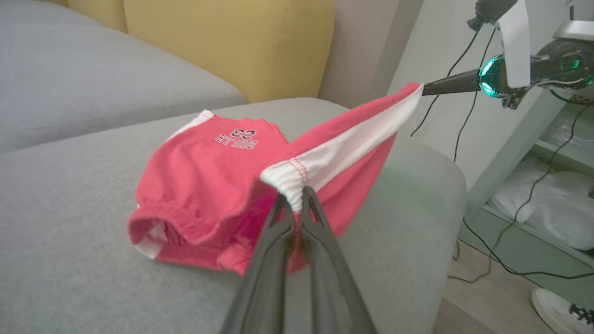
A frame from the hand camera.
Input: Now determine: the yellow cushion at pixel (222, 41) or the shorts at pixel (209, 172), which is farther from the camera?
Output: the yellow cushion
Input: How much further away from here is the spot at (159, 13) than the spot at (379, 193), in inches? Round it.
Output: 23 inches
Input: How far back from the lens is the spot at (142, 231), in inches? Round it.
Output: 7 inches
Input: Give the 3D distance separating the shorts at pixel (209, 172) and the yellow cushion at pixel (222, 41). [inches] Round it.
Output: 27 inches
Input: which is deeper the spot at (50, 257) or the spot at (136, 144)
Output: the spot at (136, 144)
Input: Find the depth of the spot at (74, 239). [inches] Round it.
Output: 7 inches
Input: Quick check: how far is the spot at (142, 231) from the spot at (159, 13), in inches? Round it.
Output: 45 inches
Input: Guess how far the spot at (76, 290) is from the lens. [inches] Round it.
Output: 6 inches
